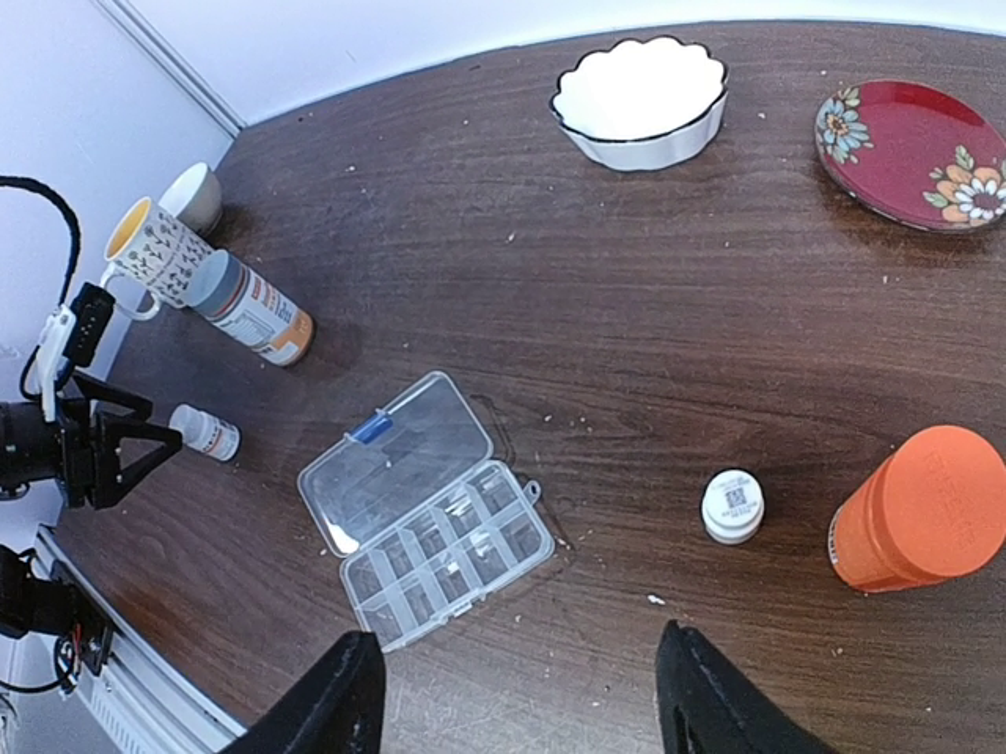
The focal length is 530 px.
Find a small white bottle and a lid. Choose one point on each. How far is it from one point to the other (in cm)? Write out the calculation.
Small white bottle: at (211, 435), depth ≈ 39.5 cm
Lid: at (420, 440), depth ≈ 34.4 cm
Difference in the image plane ≈ 19.0 cm
Depth difference = 39.5 - 34.4 = 5.1 cm
Straight-line distance = √(difference in the image plane² + depth difference²) = √(19.0² + 5.1²) = 19.7 cm
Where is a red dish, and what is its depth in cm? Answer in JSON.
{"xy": [906, 148], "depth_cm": 28.8}
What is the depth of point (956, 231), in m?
0.248
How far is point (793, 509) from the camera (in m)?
0.243
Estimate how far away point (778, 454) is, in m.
0.258
